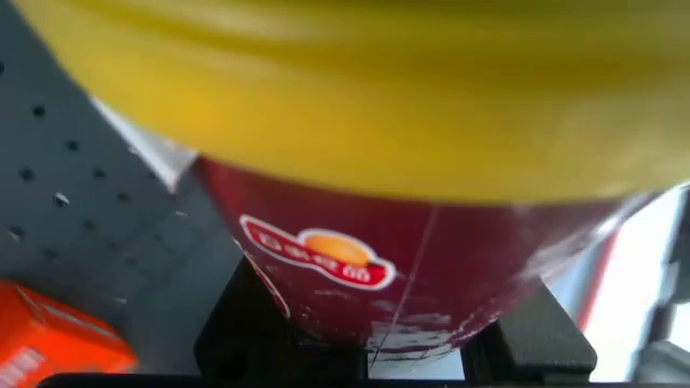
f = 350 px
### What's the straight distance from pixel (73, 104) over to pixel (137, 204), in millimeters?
76 mm

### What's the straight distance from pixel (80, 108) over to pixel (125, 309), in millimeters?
161 mm

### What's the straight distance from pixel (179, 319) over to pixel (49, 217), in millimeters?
118 mm

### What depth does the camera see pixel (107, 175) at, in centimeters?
21.0 cm

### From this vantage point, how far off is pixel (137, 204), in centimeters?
23.5 cm

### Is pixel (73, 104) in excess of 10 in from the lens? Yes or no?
no

